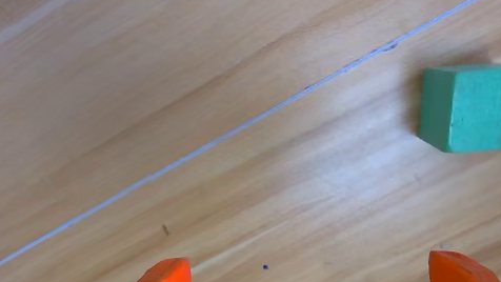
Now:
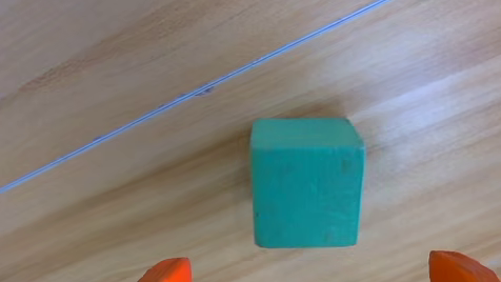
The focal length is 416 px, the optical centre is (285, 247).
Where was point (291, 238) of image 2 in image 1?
[473, 143]
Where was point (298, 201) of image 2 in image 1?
[482, 112]
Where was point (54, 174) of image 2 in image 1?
[267, 120]
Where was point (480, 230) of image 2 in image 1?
out of view
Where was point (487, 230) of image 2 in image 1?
out of view
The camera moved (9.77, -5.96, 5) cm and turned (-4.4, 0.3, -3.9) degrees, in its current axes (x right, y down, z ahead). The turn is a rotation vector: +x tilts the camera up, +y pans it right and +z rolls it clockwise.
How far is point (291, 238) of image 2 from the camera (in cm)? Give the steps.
Same point in image 1: (473, 143)
Lens distortion: small
Without the rotation = (473, 143) rotated by (4.4, -0.3, 3.9) degrees = (482, 122)
Disparity in x = 482 − 291 = 191 px
Pixels from centre = 482 − 285 = 197 px
Depth = (focal length × move right − pixels from centre × move ahead) / disparity = (416 × 9.77 − 197 × 5) / 191 = (4064.32 − 985) / 191 = 3079.32 / 191 = 16.1 cm
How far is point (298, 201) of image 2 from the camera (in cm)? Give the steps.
Same point in image 1: (482, 112)
Lens distortion: small
Without the rotation = (482, 112) rotated by (4.4, -0.3, 3.9) degrees = (495, 90)
Disparity in x = 495 − 298 = 197 px
Pixels from centre = 495 − 285 = 210 px
Depth = (focal length × move right − pixels from centre × move ahead) / disparity = (416 × 9.77 − 210 × 5) / 197 = (4064.32 − 1050) / 197 = 3014.32 / 197 = 15.3 cm
